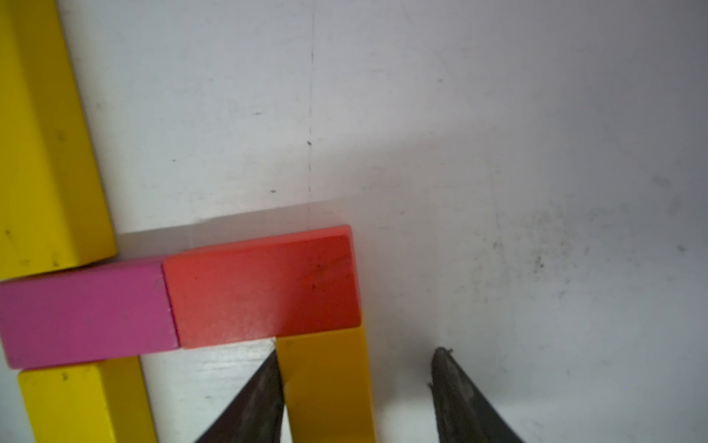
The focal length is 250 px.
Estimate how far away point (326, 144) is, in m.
0.088
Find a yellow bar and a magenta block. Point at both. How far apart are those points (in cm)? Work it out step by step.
Yellow bar: pixel (323, 360), depth: about 8.0 cm
Magenta block: pixel (97, 312), depth: about 8.1 cm
Difference across the image: about 7.6 cm
Depth difference = 8.1 - 8.0 = 0.1 cm
Total distance = sqrt(difference across the image^2 + depth difference^2) = sqrt(7.6^2 + 0.1^2) = 7.6 cm
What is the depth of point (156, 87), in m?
0.086
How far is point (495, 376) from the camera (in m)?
0.101
